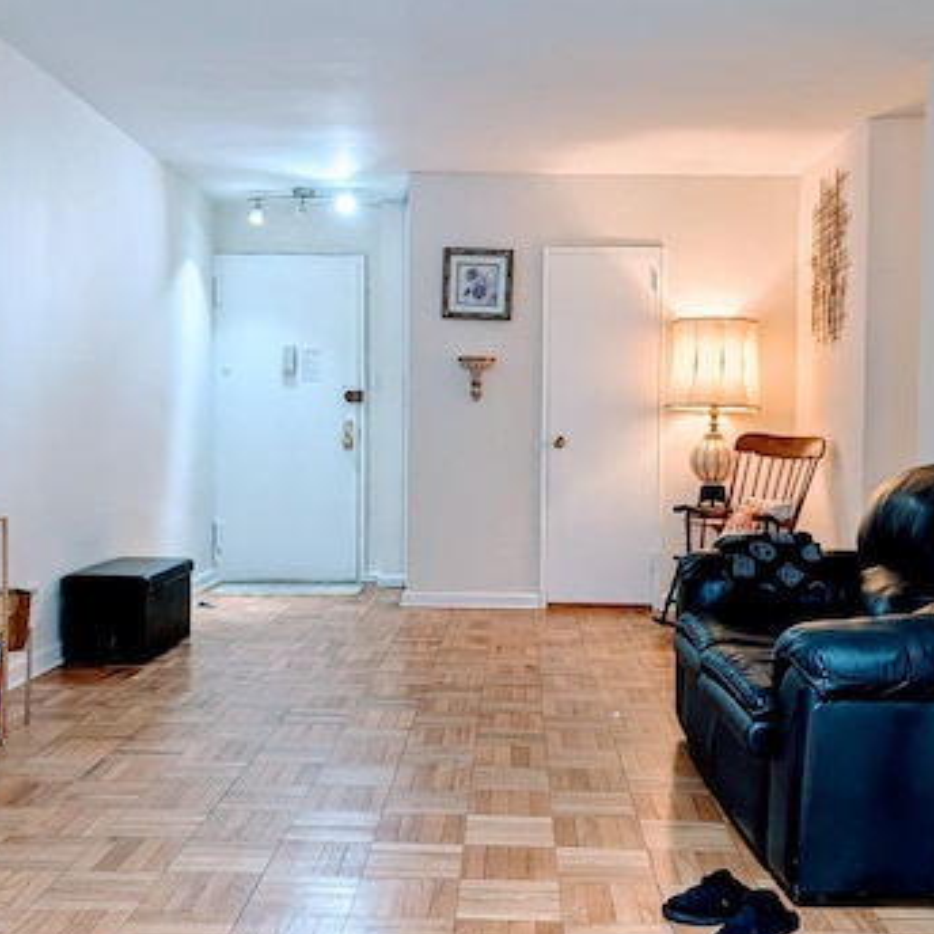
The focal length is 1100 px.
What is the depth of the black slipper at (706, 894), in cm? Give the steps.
Opposite edges: (670, 922), (740, 879)
Physical size parallel to the image plane ≈ 17.2 cm
Size in pixels = √((740 − 670)² + (922 − 879)²) = 82 px
Distance from the camera = focal length × physical size ÷ size in pixels = 1100 × 17.2 ÷ 82 = 230.7 cm
